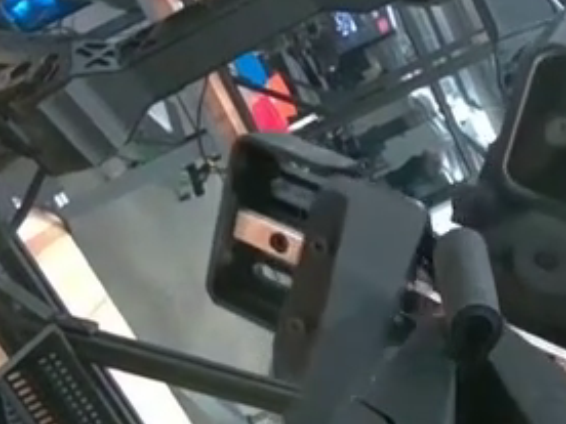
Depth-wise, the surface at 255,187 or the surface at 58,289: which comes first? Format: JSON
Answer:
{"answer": "surface at 255,187"}
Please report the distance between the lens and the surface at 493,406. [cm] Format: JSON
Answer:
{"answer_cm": 7.9}
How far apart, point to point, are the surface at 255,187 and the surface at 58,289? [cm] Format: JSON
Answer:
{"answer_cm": 49.5}
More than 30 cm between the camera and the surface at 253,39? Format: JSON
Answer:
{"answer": true}
